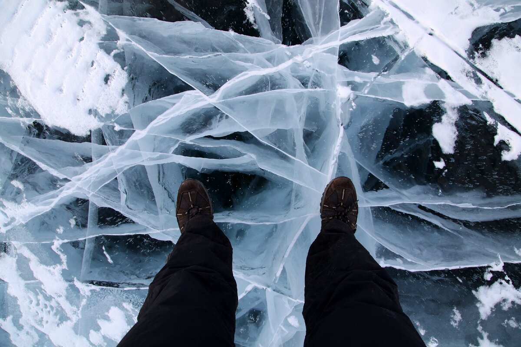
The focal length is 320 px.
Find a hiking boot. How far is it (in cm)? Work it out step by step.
Location: (192, 202)
Edge pixels: (182, 233), (198, 181)
Apparent span = √((198 - 182)² + (233 - 181)²) = 54 px
Real span ≈ 17.0 cm
Depth = focal length · real span / apparent span = 320 · 17.0 / 54 = 100.7 cm
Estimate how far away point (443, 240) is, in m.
1.017
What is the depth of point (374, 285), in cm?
69.6
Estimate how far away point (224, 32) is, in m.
1.009
